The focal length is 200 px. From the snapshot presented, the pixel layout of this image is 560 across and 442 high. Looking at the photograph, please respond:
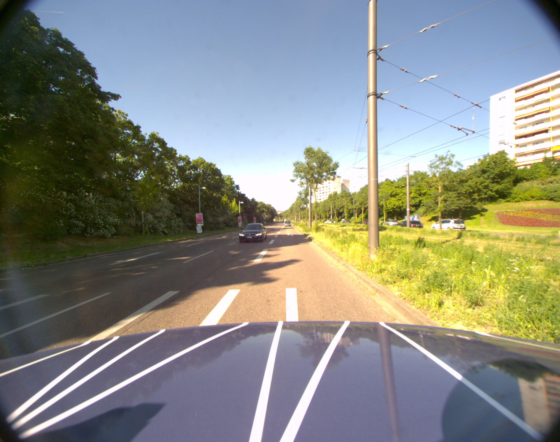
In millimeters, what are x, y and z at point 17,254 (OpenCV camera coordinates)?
(-12816, 1545, 9557)

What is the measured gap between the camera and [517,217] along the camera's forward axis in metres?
29.6

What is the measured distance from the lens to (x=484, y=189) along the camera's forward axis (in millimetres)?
35734

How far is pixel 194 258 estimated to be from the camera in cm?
933

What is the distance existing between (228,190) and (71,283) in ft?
173

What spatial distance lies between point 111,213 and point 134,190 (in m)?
4.98

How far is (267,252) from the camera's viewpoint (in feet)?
35.1

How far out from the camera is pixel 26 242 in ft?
35.8

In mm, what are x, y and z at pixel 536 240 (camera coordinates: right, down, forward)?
(14177, 991, 10916)

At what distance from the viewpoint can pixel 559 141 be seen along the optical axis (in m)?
52.7

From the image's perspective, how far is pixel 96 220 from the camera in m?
14.6

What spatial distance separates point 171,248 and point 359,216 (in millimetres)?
74900

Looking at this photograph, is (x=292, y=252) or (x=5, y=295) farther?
(x=292, y=252)

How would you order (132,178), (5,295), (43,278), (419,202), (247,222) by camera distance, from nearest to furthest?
1. (5,295)
2. (43,278)
3. (132,178)
4. (419,202)
5. (247,222)

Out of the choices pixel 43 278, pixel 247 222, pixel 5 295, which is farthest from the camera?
pixel 247 222

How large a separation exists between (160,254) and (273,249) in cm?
648

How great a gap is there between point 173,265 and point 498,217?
151 feet

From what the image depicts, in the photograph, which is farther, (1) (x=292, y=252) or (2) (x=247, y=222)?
(2) (x=247, y=222)

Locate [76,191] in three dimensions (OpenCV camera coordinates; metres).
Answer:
(-16.17, -2.53, 15.52)

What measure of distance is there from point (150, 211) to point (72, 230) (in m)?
8.91

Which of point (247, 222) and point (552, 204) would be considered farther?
point (247, 222)

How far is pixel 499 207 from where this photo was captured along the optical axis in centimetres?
3476

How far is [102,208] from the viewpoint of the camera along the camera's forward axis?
1604 centimetres
